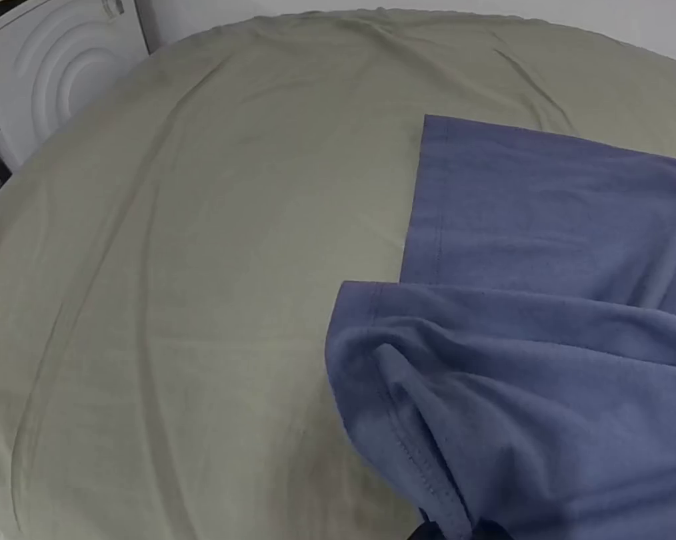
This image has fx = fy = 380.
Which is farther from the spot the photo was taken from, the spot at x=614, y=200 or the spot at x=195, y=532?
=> the spot at x=614, y=200
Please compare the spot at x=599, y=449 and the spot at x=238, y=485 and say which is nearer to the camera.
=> the spot at x=599, y=449
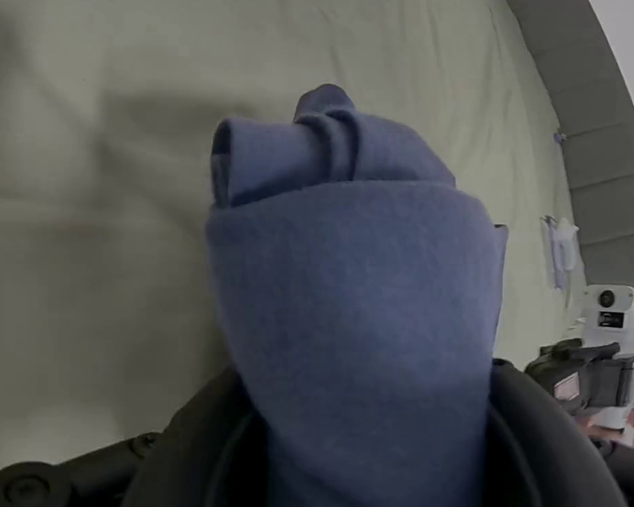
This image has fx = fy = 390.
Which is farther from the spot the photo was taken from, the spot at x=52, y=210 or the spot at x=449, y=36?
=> the spot at x=449, y=36
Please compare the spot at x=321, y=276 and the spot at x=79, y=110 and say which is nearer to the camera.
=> the spot at x=321, y=276
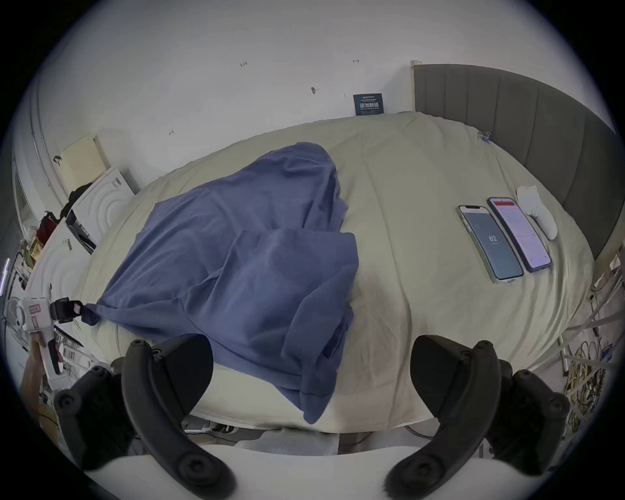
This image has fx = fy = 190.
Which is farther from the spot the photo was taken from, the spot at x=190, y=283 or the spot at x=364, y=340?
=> the spot at x=190, y=283
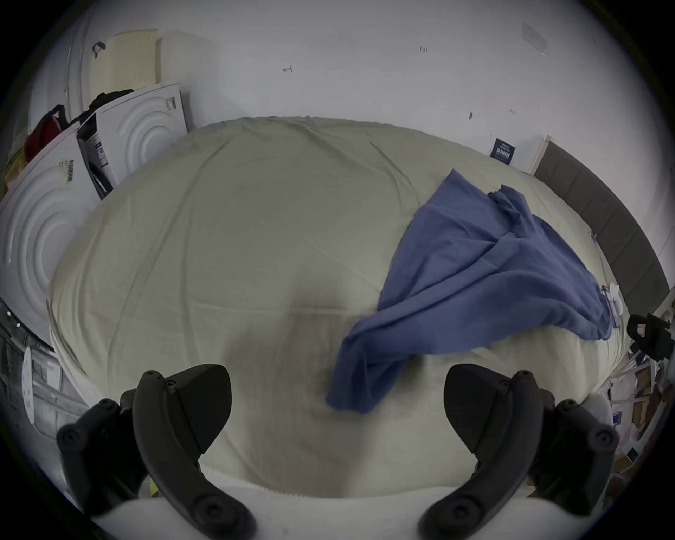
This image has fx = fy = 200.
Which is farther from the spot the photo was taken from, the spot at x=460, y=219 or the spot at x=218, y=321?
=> the spot at x=460, y=219
